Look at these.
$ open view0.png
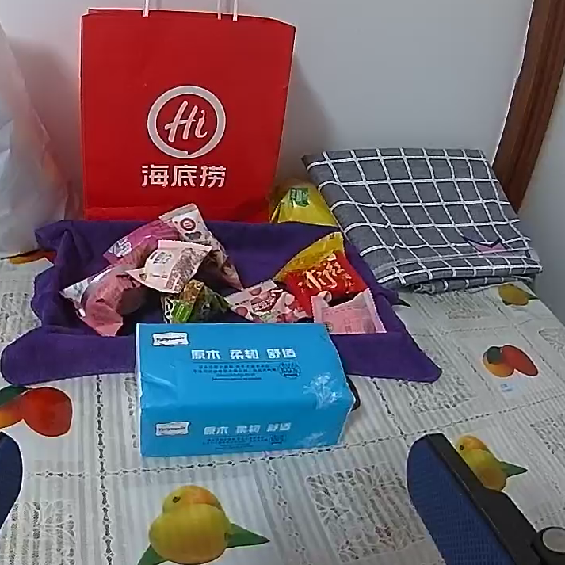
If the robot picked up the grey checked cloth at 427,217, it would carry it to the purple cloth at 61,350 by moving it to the left in the frame.
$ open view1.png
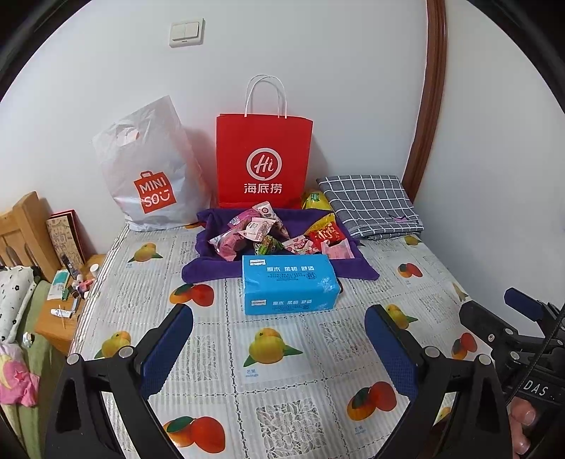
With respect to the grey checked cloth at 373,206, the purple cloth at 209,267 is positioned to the left in the frame.
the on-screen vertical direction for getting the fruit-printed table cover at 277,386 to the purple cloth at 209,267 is up
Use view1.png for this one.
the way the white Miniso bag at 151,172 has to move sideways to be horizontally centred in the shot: right.
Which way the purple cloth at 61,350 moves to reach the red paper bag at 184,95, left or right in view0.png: right.
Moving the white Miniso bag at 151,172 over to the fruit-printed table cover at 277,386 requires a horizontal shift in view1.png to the right.
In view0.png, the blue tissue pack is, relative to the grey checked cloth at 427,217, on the left.
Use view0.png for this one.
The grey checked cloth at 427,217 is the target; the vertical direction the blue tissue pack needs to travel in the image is up.
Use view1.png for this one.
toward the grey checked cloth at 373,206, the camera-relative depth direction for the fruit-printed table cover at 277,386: farther
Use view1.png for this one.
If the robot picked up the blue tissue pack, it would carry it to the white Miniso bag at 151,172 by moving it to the left in the frame.
